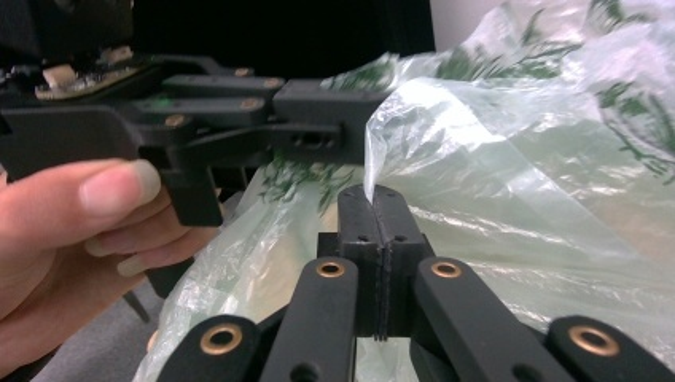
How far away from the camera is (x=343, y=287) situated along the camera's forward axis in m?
0.065

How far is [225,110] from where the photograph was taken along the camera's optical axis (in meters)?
0.116

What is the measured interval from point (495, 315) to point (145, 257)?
156 millimetres

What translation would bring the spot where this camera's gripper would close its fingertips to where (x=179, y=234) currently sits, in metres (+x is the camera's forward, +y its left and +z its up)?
(0.046, 0.081, -0.014)

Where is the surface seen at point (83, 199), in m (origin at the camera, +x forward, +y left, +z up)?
(0.105, 0.077, -0.003)

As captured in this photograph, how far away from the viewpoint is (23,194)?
0.101 m

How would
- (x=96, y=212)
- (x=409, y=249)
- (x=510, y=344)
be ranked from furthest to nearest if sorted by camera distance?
(x=96, y=212) > (x=409, y=249) > (x=510, y=344)

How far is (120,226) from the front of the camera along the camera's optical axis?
14.6cm

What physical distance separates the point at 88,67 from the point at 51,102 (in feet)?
0.061

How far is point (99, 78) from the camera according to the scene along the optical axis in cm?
11.7

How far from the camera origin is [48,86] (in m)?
0.112

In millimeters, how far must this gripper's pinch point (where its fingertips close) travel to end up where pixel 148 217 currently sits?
96

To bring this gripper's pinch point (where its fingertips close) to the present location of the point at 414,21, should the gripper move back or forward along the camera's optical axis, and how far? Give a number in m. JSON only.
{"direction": "forward", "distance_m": 1.321}

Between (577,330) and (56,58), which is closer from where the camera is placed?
(577,330)

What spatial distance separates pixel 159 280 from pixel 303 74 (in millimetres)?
1350

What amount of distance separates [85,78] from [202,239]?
83 millimetres

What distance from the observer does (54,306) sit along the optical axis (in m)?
0.151

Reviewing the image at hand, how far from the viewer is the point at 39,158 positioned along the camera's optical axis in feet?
0.375

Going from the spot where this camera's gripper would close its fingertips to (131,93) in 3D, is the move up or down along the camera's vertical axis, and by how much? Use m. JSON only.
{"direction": "up", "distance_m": 0.041}

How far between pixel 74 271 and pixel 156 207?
0.053m

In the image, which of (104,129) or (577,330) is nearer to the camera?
(577,330)

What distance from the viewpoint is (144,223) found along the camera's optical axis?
149mm

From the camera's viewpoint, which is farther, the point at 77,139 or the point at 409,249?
the point at 77,139

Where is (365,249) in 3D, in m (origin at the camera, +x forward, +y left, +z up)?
(0.078, -0.006, -0.013)

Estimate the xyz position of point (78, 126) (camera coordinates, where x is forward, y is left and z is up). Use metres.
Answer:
(0.109, 0.082, 0.020)

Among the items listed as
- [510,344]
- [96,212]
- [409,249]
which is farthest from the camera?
[96,212]

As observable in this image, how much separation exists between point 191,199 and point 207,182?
0.50 inches
